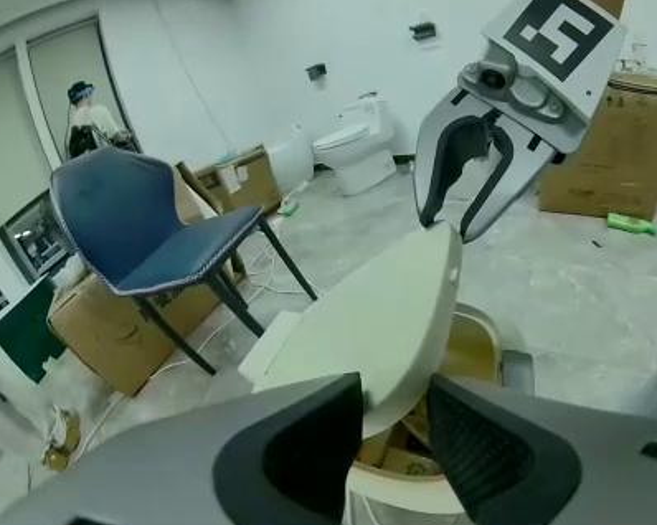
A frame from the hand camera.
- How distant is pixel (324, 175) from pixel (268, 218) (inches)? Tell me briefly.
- The estimated distance from pixel (324, 175) to pixel (268, 218) is 39.2 inches.
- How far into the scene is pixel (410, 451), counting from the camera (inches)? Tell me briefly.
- Pixel (410, 451) is at a depth of 16.5 inches.
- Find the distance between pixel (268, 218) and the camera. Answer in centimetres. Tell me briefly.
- Pixel (268, 218) is at a depth of 208.3 centimetres.
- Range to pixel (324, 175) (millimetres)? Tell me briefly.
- The depth of pixel (324, 175) is 2746 millimetres.
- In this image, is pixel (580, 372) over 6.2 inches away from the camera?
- Yes.
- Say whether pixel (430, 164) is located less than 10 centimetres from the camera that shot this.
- No.
